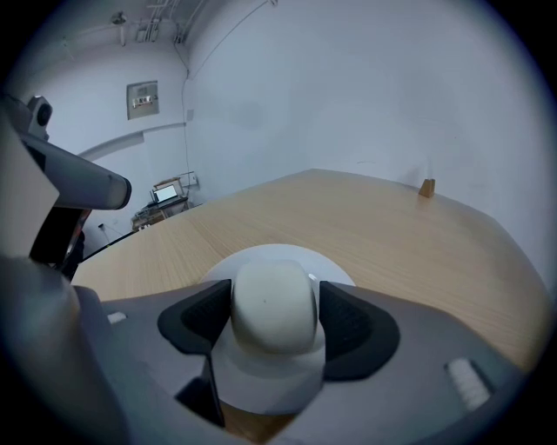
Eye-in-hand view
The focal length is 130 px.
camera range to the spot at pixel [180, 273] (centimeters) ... 14.8
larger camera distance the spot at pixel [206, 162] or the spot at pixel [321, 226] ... spot at pixel [206, 162]
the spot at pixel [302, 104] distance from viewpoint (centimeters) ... 52.0
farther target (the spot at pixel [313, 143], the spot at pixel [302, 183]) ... spot at pixel [313, 143]
